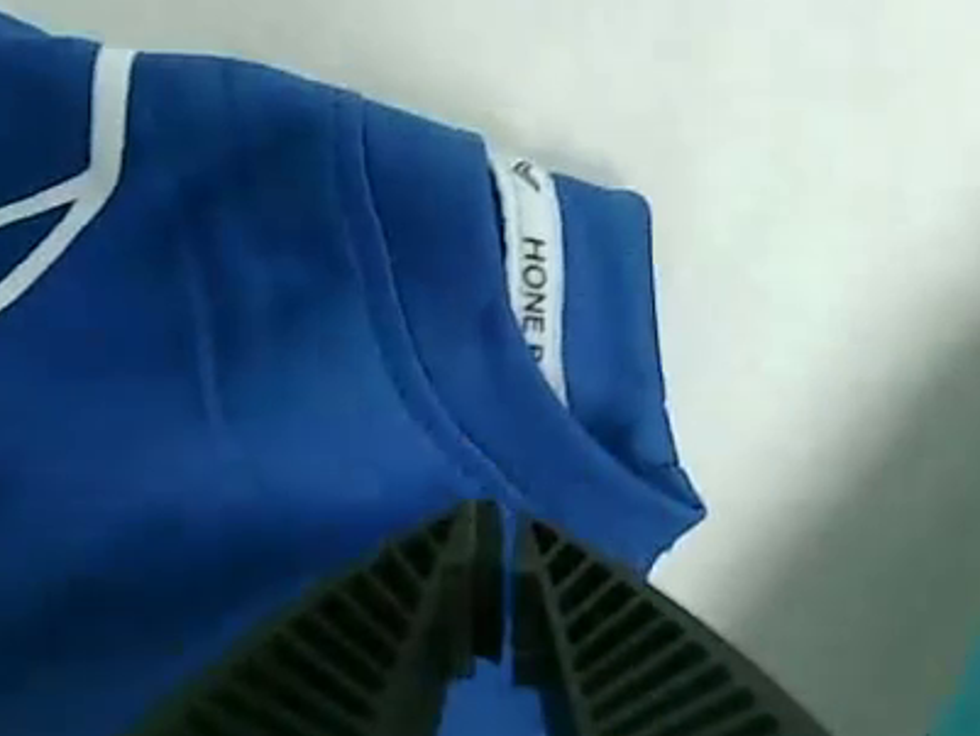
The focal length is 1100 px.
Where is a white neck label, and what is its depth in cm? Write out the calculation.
Location: (526, 191)
Edge pixels: (522, 160), (553, 390)
Apparent span = √((553 - 522)² + (390 - 160)²) = 232 px
Actual span ≈ 3.6 cm
Distance from the camera = focal length · actual span / apparent span = 1100 · 3.6 / 232 = 17.1 cm
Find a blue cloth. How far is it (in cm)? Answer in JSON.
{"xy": [130, 338], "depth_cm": 16.6}
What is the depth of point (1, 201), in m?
0.160
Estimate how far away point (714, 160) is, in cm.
17.9
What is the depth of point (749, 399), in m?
0.186
